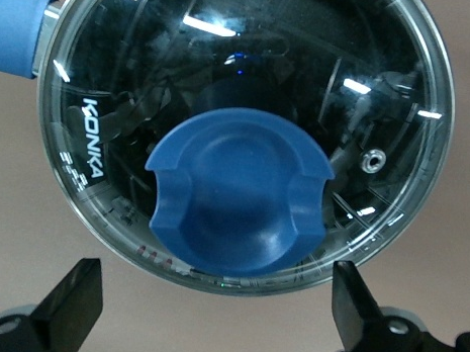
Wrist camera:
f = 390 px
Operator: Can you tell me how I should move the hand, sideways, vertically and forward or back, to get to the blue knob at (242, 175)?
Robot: 0.4 inches to the right / 1.9 inches up / 1.4 inches back
